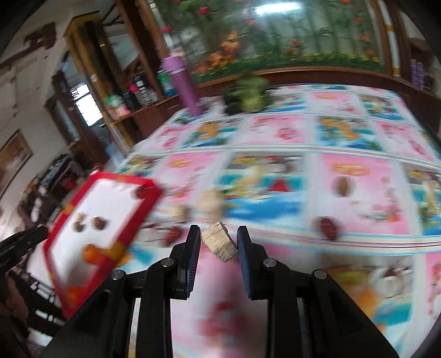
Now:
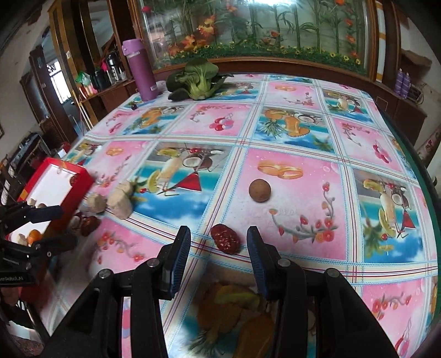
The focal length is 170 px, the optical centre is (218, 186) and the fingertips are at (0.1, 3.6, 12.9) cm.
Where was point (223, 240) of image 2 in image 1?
[332, 231]
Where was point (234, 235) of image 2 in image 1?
[335, 224]
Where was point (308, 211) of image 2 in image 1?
[378, 200]
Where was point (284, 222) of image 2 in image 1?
[364, 211]
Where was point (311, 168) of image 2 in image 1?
[371, 165]
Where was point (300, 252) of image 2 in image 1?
[379, 231]
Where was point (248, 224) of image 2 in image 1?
[339, 215]
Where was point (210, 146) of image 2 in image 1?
[284, 153]
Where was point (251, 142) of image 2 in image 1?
[319, 148]
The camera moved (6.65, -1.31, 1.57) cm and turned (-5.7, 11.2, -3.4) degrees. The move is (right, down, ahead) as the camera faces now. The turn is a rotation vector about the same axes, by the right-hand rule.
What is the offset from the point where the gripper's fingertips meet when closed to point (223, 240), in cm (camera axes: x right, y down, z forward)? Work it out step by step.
In image 1: (332, 231)
Lens distortion: too large to triangulate
Estimated depth ≈ 13.0 cm
Right of the camera ≈ 0.4 cm
Down from the camera ≈ 4.3 cm
Offset = (right, down, depth) - fingertips = (0.4, 4.3, 13.0) - (0.1, 3.6, 12.9) = (0.3, 0.7, 0.1) cm
Would the fingertips close on that exact spot? yes
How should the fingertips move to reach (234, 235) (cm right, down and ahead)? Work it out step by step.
In image 1: (335, 224)
Lens distortion: too large to triangulate
Estimated depth ≈ 13.4 cm
Right of the camera = (x - centre x) × depth / focal length = (234 - 218) × 13.4 / 170 = 1.3 cm
Down from the camera = (y - centre y) × depth / focal length = (235 - 186) × 13.4 / 170 = 3.9 cm
Offset = (right, down, depth) - fingertips = (1.3, 3.9, 13.4) - (0.1, 3.6, 12.9) = (1.2, 0.3, 0.5) cm
Would the fingertips close on that exact spot? yes
